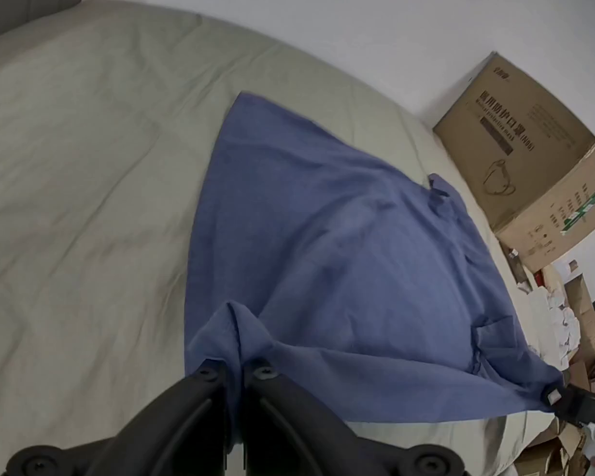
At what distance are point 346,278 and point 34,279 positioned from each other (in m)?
0.278

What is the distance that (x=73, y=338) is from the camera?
0.132 meters

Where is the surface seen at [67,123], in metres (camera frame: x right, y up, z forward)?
(-0.253, 0.138, 0.218)

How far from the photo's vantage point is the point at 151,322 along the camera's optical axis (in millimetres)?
169

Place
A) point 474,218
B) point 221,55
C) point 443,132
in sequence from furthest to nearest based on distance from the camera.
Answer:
point 443,132
point 474,218
point 221,55

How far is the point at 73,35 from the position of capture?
1.081 ft

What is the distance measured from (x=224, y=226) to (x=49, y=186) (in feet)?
0.565

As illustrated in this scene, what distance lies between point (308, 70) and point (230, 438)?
0.824 meters

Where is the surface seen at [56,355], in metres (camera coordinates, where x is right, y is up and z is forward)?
(-0.153, -0.079, 0.119)

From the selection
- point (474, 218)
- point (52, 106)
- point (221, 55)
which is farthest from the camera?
point (474, 218)

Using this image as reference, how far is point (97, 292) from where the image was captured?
0.158 m

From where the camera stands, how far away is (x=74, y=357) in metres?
0.126

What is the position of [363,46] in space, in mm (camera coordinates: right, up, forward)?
(284, 704, 865)

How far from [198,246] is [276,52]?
712mm

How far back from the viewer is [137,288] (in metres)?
0.177

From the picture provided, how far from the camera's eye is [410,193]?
18.13 inches

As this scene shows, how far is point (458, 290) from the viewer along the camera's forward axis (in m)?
0.400

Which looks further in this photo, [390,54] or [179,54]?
[390,54]

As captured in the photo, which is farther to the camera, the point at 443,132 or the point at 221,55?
the point at 443,132

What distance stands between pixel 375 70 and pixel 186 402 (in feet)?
3.868

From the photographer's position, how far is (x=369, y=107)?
74.5cm

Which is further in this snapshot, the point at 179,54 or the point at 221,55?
the point at 221,55

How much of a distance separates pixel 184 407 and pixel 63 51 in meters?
0.576
